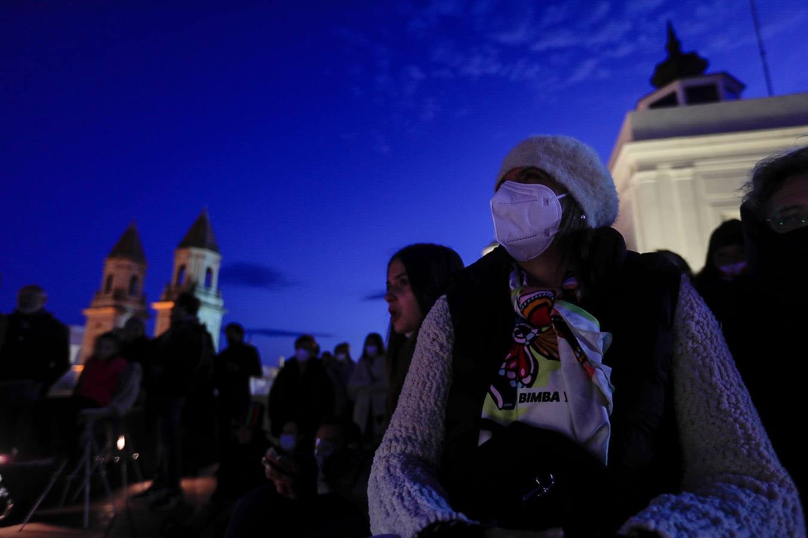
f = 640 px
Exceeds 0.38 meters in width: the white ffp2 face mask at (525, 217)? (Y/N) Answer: N
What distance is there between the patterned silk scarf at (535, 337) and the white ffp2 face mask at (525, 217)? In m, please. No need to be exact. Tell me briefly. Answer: Around 0.3 meters, point to point.
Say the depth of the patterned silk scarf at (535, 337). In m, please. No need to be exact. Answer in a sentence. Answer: It's 1.4 meters away.
